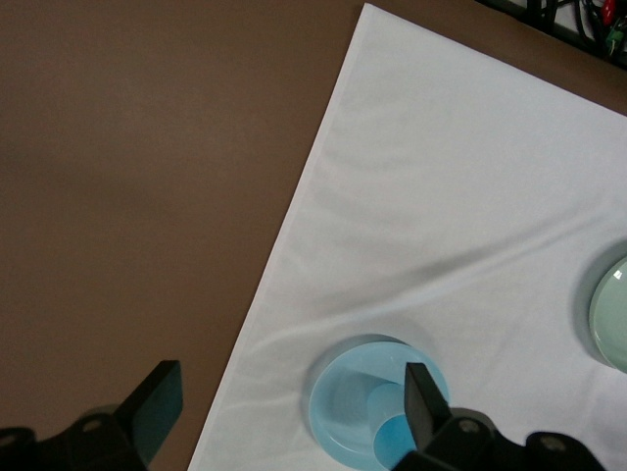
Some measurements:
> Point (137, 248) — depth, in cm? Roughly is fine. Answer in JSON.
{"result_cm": 46}
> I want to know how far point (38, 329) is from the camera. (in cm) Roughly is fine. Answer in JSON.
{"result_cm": 47}
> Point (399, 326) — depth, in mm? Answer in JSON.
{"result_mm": 493}
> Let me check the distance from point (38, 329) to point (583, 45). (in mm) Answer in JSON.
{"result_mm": 746}
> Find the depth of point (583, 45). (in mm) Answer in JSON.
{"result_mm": 449}
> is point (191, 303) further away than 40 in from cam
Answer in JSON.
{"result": false}
